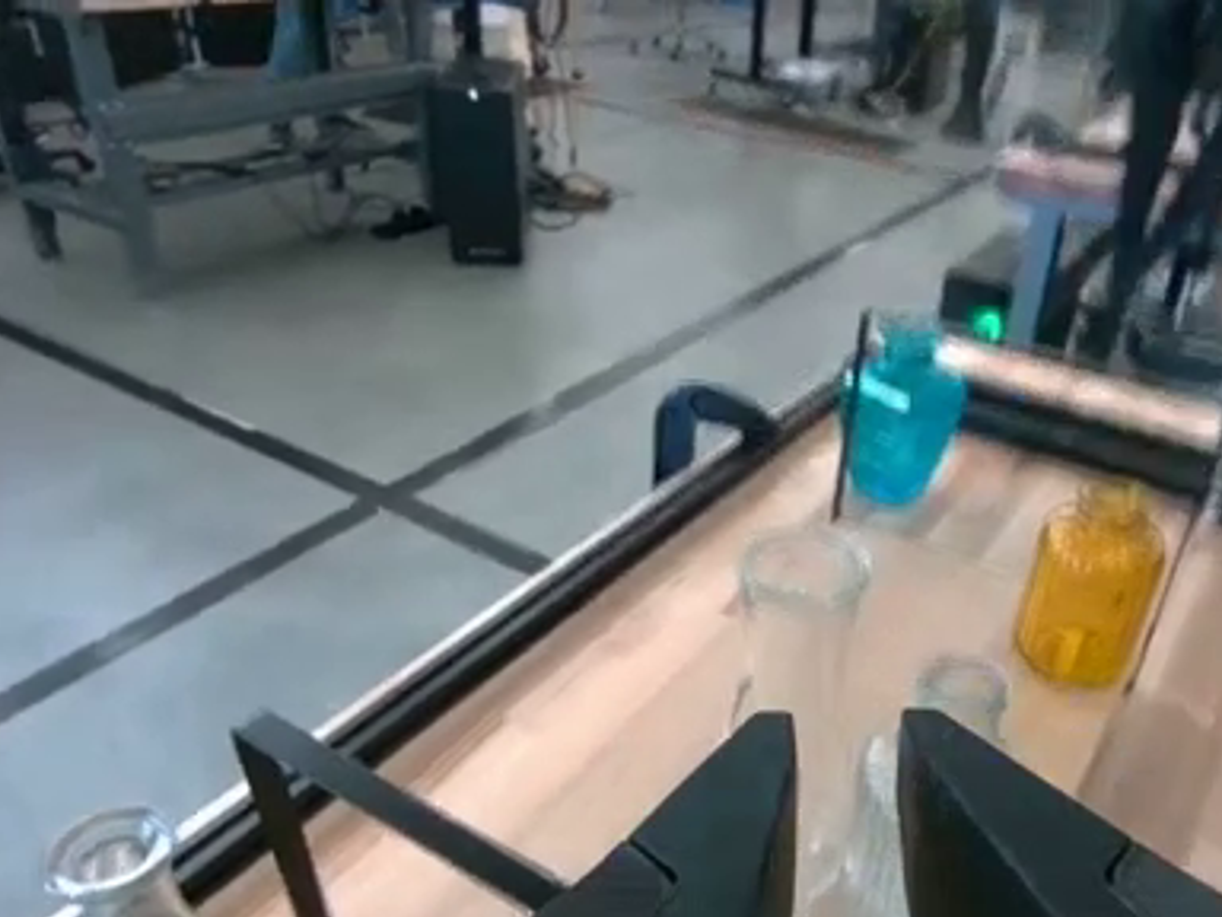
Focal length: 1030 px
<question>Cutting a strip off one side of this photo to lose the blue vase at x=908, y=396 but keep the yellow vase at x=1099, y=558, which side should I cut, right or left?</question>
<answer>left</answer>
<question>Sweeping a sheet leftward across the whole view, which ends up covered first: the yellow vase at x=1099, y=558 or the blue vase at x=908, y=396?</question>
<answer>the yellow vase</answer>
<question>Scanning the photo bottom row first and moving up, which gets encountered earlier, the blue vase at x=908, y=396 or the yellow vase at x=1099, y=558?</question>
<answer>the yellow vase</answer>
